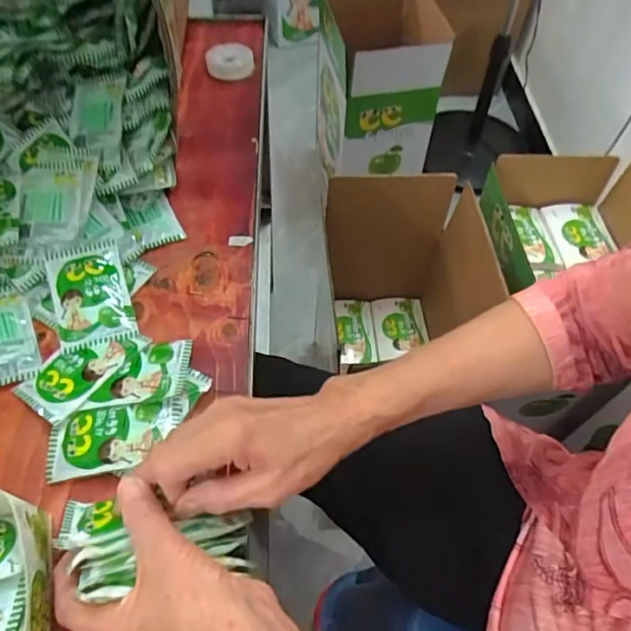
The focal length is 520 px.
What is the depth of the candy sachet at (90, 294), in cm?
49.0
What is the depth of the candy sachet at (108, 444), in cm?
41.5
